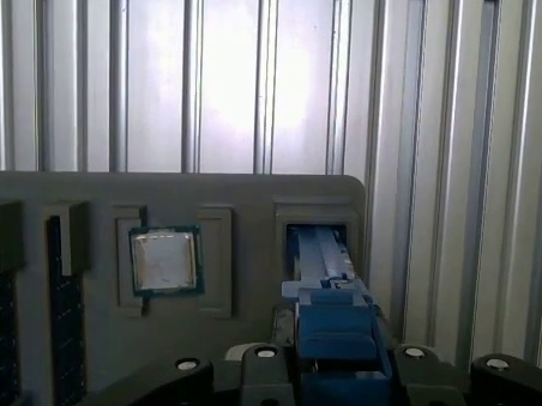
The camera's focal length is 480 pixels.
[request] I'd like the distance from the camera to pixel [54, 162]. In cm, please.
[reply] approx. 26.0 cm
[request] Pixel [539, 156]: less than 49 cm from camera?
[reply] yep
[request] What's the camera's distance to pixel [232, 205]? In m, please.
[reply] approx. 0.253 m
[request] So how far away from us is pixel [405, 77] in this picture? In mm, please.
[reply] approx. 251 mm
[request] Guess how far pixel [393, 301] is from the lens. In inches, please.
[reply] approx. 10.5 in
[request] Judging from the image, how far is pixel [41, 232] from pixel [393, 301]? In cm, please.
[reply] approx. 18.8 cm
